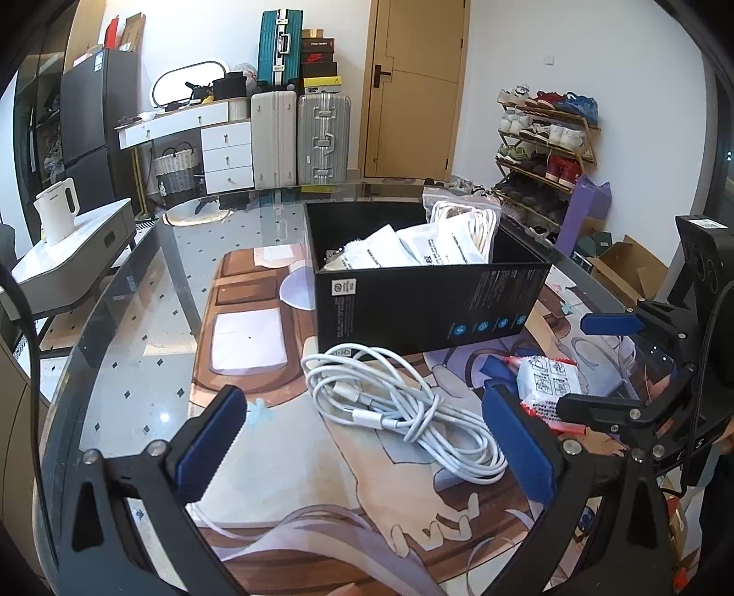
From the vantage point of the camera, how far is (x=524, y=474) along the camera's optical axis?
0.07 meters

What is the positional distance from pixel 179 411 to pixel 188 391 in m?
0.02

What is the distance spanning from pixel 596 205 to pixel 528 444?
1566 mm

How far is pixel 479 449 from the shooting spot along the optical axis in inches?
5.17

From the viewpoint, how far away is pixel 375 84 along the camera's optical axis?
1798mm

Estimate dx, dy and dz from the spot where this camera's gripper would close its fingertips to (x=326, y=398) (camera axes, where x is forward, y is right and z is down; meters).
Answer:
(0.031, -0.023, 0.021)

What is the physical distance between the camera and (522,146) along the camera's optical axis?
4.794ft

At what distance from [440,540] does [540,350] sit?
0.18 metres

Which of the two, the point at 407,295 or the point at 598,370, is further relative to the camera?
the point at 598,370

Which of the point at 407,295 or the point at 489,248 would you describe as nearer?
the point at 407,295

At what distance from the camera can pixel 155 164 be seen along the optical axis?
1.41m

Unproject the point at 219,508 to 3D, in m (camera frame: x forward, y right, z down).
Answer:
(0.101, -0.074, 0.104)

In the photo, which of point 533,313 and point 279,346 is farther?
point 533,313

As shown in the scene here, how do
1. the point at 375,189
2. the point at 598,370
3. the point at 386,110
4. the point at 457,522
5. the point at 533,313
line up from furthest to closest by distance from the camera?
the point at 386,110 > the point at 375,189 > the point at 533,313 > the point at 598,370 > the point at 457,522

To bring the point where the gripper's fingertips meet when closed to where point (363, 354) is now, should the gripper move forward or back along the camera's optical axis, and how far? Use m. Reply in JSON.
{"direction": "forward", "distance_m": 0.029}

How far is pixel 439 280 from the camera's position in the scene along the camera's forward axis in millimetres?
162

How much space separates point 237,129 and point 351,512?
1.97 meters

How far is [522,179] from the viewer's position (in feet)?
5.08

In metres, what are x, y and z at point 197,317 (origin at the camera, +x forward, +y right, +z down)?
(0.215, -0.147, 0.011)

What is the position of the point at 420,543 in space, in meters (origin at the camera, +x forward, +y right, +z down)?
(0.098, 0.027, 0.116)

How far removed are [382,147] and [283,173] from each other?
39.03 inches

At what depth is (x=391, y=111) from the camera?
78.11 inches

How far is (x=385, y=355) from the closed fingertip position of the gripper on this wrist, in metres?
0.03

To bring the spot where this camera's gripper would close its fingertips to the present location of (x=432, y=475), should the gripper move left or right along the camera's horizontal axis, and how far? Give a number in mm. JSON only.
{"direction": "right", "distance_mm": 37}

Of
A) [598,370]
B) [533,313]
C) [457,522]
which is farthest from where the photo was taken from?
[533,313]

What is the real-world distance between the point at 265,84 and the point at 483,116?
1.75m

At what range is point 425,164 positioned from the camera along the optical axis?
2.39 meters
